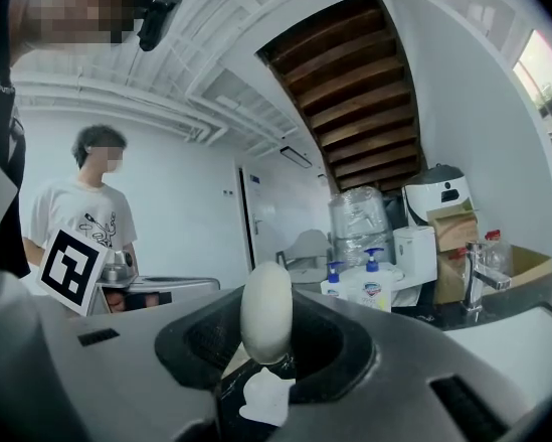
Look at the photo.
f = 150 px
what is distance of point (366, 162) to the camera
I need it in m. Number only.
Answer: 1.87
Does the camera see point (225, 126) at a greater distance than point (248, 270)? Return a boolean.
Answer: False
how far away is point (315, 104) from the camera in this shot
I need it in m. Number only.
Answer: 1.39
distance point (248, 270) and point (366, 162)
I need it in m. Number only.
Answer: 2.30
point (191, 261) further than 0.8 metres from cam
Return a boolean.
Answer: True
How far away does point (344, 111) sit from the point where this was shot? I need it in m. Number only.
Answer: 1.35
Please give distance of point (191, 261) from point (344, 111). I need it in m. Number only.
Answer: 2.37
